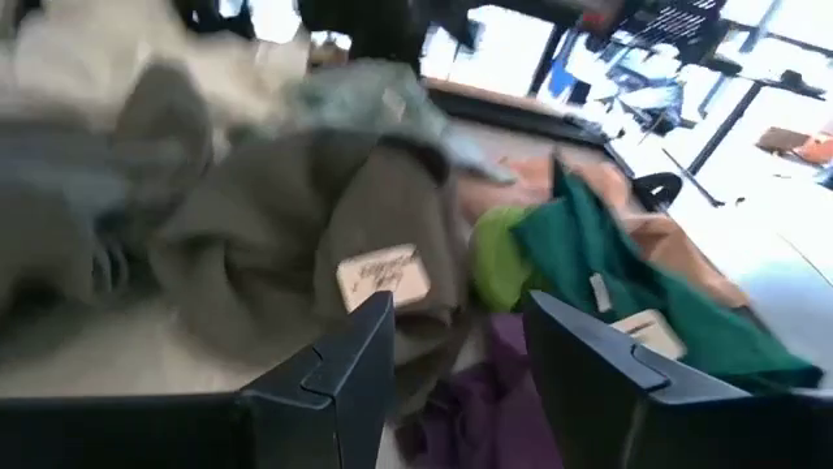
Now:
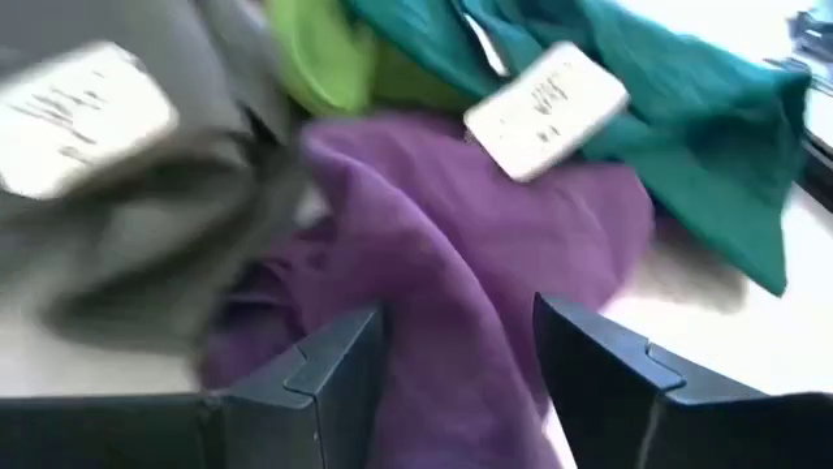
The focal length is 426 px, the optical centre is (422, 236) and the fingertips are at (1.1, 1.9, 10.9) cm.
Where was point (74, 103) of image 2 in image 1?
[385, 272]
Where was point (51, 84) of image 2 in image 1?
[380, 259]
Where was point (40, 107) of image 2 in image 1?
[371, 271]
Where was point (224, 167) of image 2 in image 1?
[442, 323]
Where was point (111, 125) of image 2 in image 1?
[395, 288]
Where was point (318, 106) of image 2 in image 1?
[492, 302]
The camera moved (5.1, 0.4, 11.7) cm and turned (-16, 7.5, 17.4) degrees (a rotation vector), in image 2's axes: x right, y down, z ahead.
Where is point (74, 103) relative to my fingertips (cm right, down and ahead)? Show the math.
Same point in image 1: (385, 272)
Lens distortion: small
Without the rotation = (385, 272) rotated by (16, -7.5, -17.4) degrees = (322, 172)
Disparity in x = 322 - 74 = 248 px
Pixels from centre = 322 - 422 = -100 px
Depth = (focal length * move right - pixels from centre * move ahead) / disparity = (426 * 5.1 - (-100) * 11.7) / 248 = (2172.6 - (-1170)) / 248 = 3342.6 / 248 = 13.5 cm
Right of the camera ≈ -11.2 cm
Down from the camera ≈ -4.3 cm
Offset = (right, down, depth) - fingertips = (-11.2, -4.3, 13.5) - (1.1, 1.9, 10.9) = (-12.3, -6.2, 2.6) cm
Between the fingers? no
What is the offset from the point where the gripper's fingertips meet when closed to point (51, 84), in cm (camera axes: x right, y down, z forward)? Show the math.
Same point in image 1: (380, 259)
Lens distortion: small
Without the rotation = (380, 259) rotated by (16, -7.5, -17.4) degrees = (312, 160)
Disparity in x = 312 - 51 = 261 px
Pixels from centre = 312 - 422 = -110 px
Depth = (focal length * move right - pixels from centre * move ahead) / disparity = (426 * 5.1 - (-110) * 11.7) / 261 = (2172.6 - (-1287)) / 261 = 3459.6 / 261 = 13.3 cm
Right of the camera ≈ -11.8 cm
Down from the camera ≈ -4.8 cm
Offset = (right, down, depth) - fingertips = (-11.8, -4.8, 13.3) - (1.1, 1.9, 10.9) = (-12.9, -6.7, 2.4) cm
Between the fingers? no
